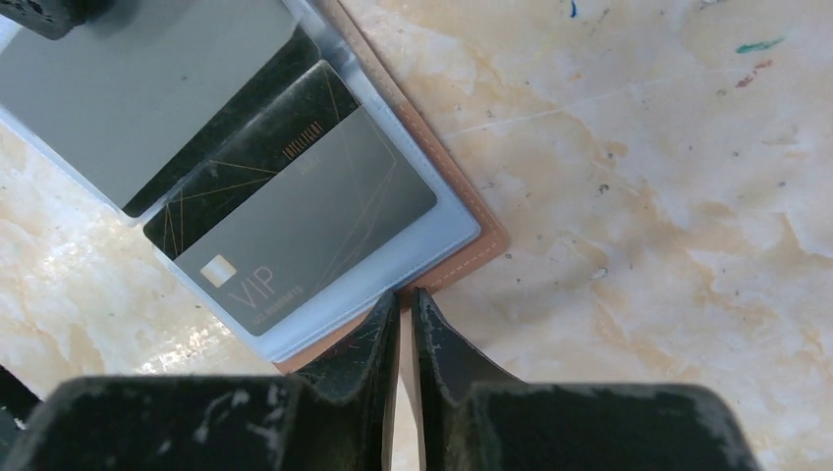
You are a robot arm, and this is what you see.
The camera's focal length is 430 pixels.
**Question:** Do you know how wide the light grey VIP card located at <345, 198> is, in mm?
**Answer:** 37 millimetres

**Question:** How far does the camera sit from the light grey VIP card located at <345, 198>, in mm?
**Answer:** 131 millimetres

